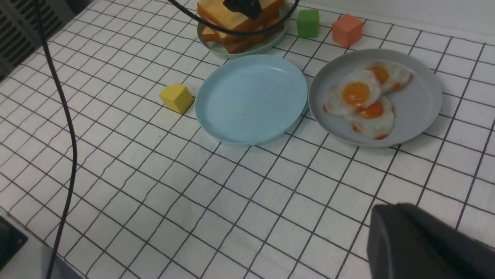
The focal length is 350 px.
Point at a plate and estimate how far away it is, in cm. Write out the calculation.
Position in the image: (416, 101)
Endpoints: (308, 98), (441, 98)
Span in the image = 441 - 308 = 133 px
True span ~ 18.9 cm
Distance from the camera = focal length * true span / span in the image = 350 * 18.9 / 133 = 49.7 cm
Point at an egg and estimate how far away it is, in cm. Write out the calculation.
Position in the image: (354, 93)
Endpoints: (324, 110), (377, 80)
Span in the image = sqrt((377 - 324)**2 + (110 - 80)**2) = 61 px
True span ~ 8.8 cm
Distance from the camera = focal length * true span / span in the image = 350 * 8.8 / 61 = 50.5 cm
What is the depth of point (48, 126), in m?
0.66
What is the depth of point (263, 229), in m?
0.47
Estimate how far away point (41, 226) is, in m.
0.54
